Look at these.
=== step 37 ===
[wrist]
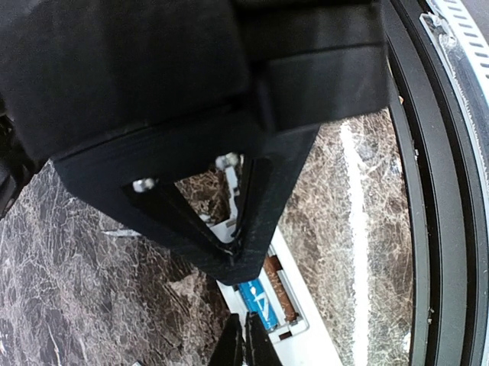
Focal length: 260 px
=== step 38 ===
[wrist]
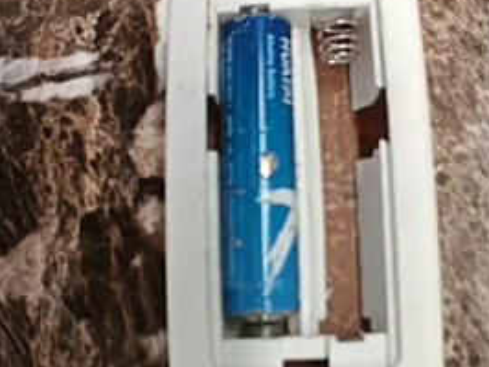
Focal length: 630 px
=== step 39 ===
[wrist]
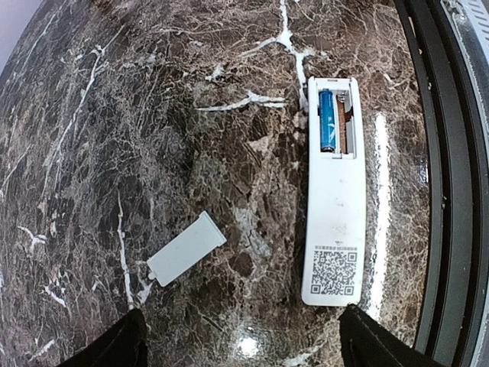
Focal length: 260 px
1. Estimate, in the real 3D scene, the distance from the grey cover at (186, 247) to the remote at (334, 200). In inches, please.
4.1 inches
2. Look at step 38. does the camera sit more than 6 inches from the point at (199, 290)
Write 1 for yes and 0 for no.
0
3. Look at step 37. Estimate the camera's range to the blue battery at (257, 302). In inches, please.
4.2 inches
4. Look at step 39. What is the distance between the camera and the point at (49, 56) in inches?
12.1 inches
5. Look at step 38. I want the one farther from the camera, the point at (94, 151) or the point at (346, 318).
the point at (94, 151)
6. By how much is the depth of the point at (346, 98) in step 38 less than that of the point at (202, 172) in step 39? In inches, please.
4.1 inches
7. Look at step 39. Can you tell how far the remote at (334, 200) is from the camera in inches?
5.7 inches
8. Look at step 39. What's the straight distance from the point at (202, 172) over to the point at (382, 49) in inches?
7.2 inches
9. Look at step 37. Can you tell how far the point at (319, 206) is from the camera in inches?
5.2 inches
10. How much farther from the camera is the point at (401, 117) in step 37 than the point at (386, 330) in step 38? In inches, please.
2.3 inches
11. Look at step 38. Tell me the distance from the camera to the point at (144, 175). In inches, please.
4.2 inches
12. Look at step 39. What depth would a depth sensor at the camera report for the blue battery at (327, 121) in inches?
6.2 inches
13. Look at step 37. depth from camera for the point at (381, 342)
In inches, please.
4.3 inches
